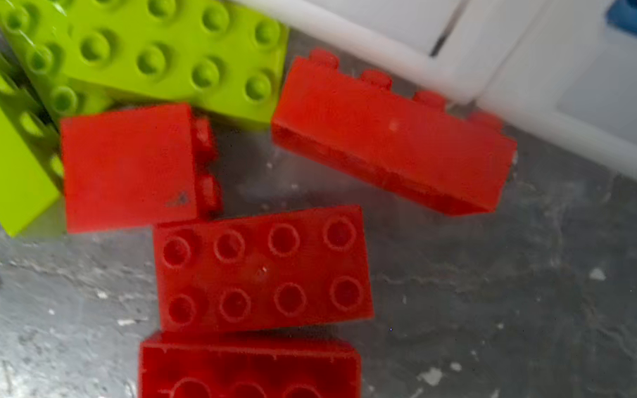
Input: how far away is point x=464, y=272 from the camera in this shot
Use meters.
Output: 0.166 meters.
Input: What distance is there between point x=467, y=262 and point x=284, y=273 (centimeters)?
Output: 6.3 centimeters.
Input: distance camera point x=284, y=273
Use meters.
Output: 0.141 meters.
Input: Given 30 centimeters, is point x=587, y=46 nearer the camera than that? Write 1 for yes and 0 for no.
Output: 1
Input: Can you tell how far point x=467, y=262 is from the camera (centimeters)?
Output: 16.6 centimeters.
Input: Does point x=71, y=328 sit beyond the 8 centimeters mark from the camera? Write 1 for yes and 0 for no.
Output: 1
